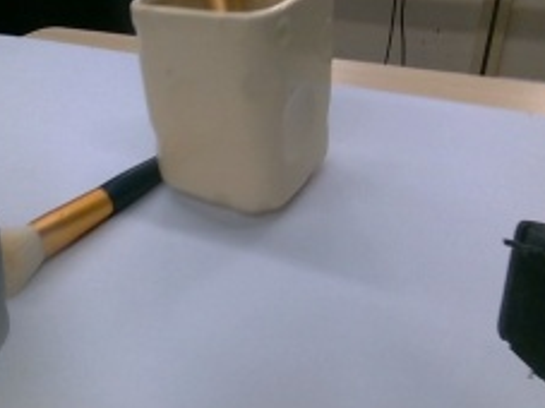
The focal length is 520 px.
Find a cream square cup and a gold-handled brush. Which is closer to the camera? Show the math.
Cream square cup: pixel (236, 66), depth ≈ 22.6 cm
Gold-handled brush: pixel (34, 241), depth ≈ 25.3 cm
Depths: 22.6 < 25.3
Closer: cream square cup
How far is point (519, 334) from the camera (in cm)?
8.4
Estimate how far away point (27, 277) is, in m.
0.252
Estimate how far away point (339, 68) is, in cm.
48.2
